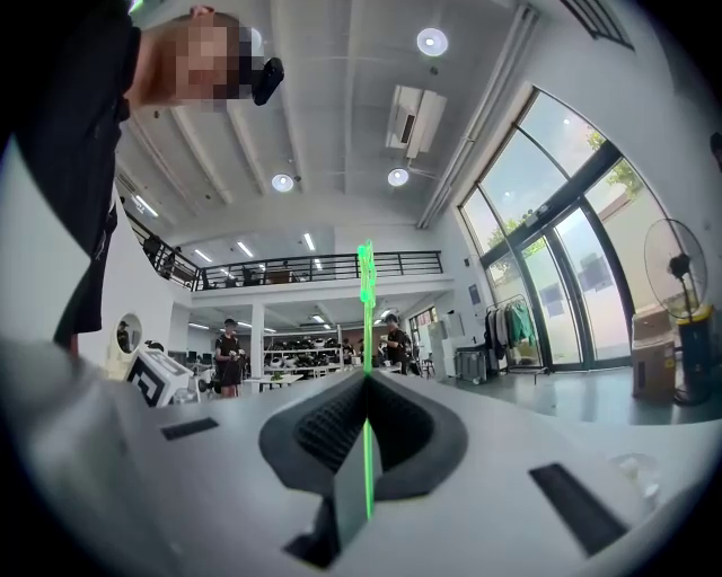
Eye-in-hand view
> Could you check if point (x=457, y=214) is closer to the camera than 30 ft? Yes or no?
Yes
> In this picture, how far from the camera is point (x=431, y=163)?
~14 ft
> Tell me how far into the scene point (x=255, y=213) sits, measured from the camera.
~17 ft
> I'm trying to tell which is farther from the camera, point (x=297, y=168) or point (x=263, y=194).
Point (x=263, y=194)
